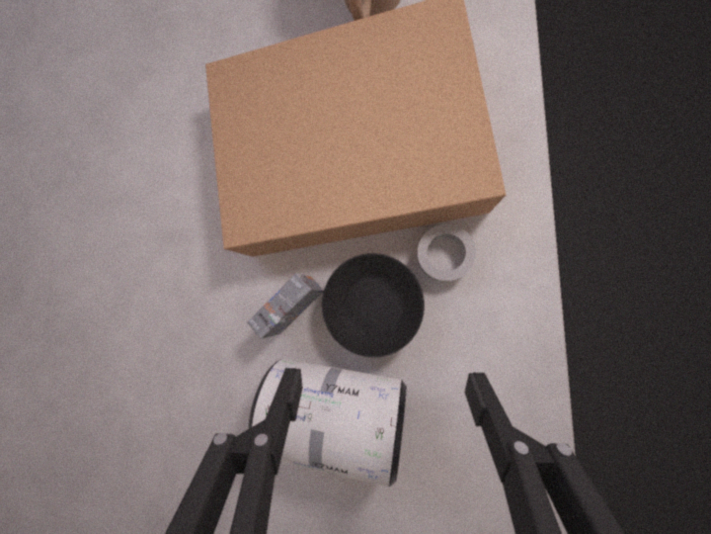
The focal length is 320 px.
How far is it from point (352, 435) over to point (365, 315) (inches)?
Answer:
4.1 inches
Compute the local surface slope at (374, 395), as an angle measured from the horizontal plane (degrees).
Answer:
53°
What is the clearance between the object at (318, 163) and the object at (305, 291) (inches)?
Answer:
1.2 inches
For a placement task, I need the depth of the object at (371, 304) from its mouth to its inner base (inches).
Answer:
1.0 inches
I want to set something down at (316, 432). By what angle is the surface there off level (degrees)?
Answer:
3°
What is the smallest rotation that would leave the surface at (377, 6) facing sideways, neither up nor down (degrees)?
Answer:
5°
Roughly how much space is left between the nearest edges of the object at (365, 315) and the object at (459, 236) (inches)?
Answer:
0.4 inches
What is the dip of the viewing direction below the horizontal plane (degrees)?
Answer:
79°
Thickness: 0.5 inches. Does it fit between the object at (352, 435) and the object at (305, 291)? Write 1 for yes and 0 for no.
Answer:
1
